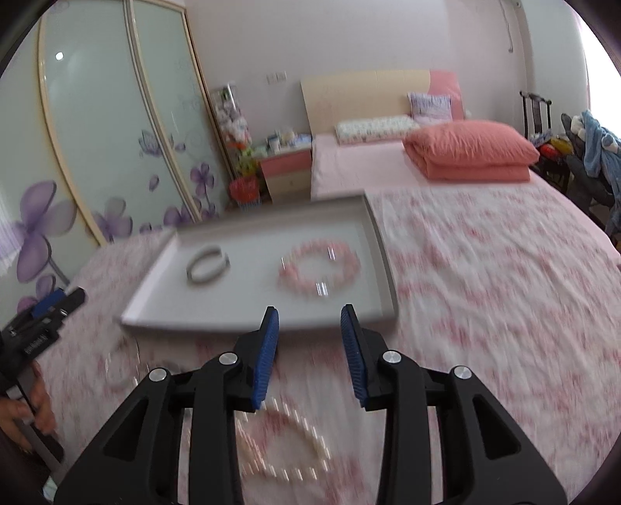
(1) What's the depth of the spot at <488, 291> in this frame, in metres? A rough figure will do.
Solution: Looks like 0.19 m.
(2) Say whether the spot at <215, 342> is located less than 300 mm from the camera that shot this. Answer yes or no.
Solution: Yes.
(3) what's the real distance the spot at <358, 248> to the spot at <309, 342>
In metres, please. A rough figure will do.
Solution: 0.13 m
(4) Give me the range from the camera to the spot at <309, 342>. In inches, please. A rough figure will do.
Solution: 7 in, roughly.
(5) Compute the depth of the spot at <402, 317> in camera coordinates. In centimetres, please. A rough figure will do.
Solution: I'd say 20 cm.
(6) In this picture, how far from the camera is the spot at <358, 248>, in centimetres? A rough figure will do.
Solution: About 28 cm from the camera.
